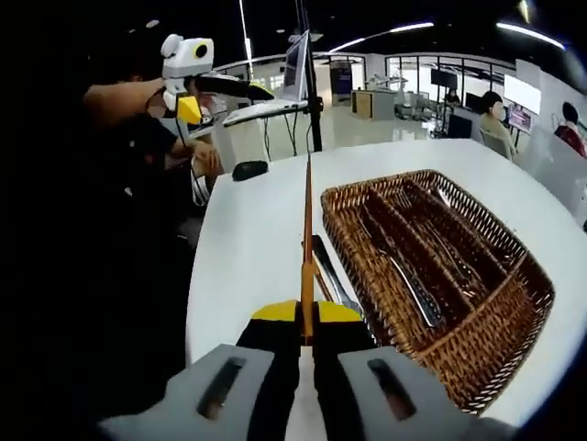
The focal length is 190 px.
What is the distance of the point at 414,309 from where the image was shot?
176 millimetres

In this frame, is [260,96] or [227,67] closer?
[260,96]

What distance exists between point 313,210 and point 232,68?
6804mm

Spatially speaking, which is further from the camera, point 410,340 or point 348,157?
point 348,157

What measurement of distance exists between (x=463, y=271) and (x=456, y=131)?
15.156ft

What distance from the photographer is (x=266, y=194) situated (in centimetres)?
41.2

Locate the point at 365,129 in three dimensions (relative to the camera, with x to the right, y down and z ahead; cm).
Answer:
(131.9, -185.4, 376.0)

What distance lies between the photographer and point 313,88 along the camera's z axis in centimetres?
63.6

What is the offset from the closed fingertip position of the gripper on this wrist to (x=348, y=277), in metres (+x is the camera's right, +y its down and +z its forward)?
(0.044, 0.023, 0.104)

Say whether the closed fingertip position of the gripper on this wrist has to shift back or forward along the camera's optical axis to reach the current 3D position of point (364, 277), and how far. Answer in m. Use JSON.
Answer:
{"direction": "forward", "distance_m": 0.054}

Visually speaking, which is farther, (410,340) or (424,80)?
(424,80)

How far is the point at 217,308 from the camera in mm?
210

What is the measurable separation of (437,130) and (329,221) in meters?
4.94

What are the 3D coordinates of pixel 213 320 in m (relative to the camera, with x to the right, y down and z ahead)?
(-0.114, 0.131, 0.196)

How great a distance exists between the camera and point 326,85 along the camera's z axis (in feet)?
17.60

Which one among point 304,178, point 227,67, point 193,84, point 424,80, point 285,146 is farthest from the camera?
point 227,67

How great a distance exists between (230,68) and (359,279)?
6.98 meters

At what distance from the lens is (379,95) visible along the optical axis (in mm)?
3942

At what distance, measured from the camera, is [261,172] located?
1.616ft

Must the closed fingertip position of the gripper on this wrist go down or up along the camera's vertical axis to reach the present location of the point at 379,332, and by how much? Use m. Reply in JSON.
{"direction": "down", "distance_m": 0.062}

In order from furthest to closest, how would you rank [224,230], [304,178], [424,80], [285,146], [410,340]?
[424,80]
[285,146]
[304,178]
[224,230]
[410,340]

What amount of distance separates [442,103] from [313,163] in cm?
527.9

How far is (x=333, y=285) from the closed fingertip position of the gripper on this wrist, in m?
0.11

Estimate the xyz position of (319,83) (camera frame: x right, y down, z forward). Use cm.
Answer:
(50.2, -436.1, 534.7)

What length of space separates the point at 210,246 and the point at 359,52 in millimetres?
7189

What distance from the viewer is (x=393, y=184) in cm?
32.0

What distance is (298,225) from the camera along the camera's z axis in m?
0.32
